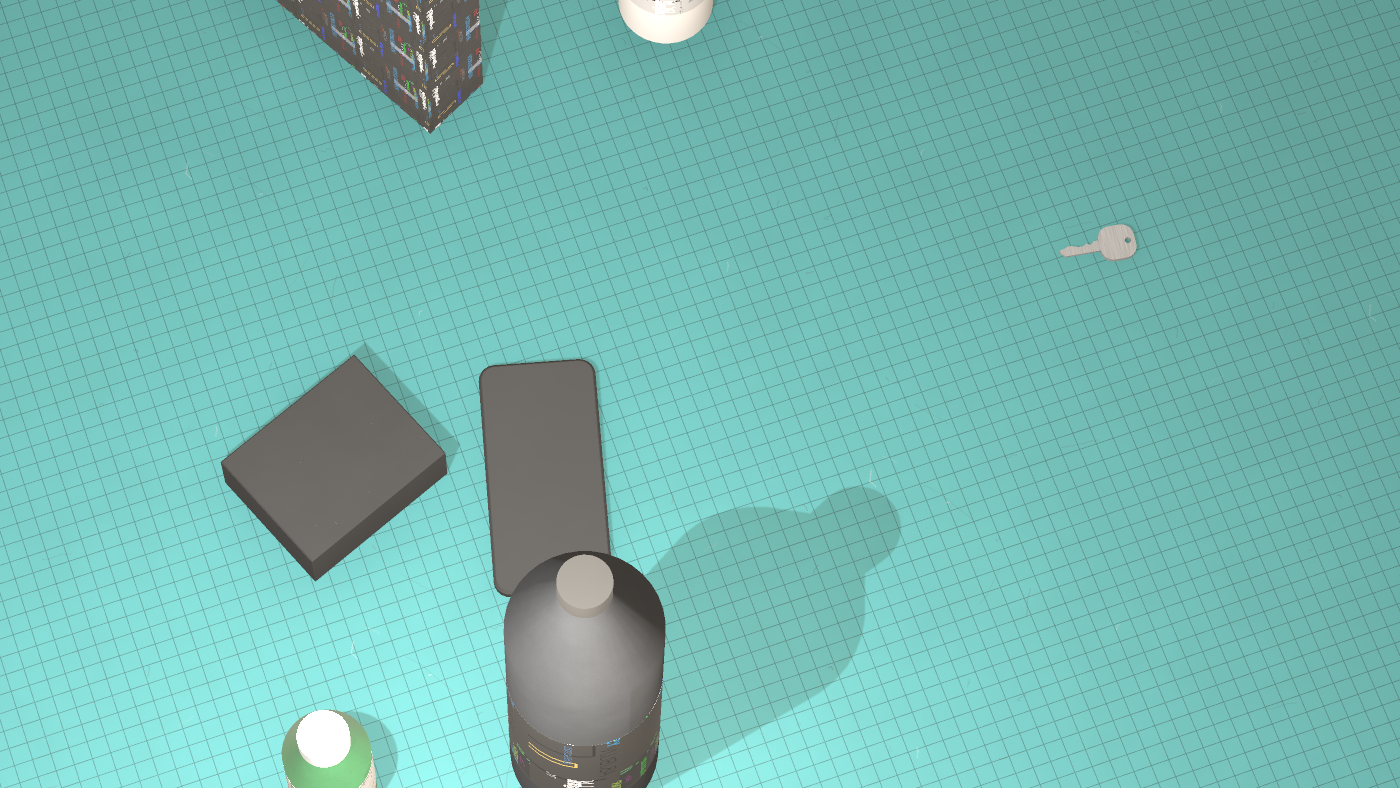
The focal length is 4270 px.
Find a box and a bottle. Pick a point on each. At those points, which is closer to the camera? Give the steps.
Box: at (334, 467), depth ≈ 255.1 cm
Bottle: at (584, 674), depth ≈ 228.4 cm
Compare the depths: 228.4 < 255.1
Answer: bottle
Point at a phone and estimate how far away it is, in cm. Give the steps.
Pixel: (542, 465)
Opposite edges: (486, 482), (603, 473)
Apparent size = √((603 - 486)² + (482 - 473)²) = 117 px
Actual size ≈ 7.1 cm
Depth = focal length · actual size / apparent size = 4270 · 7.1 / 117 = 259.1 cm
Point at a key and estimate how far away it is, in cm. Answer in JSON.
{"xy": [1108, 244], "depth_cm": 265.5}
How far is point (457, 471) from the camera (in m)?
2.593
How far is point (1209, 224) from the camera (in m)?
2.665
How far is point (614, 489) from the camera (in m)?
2.591
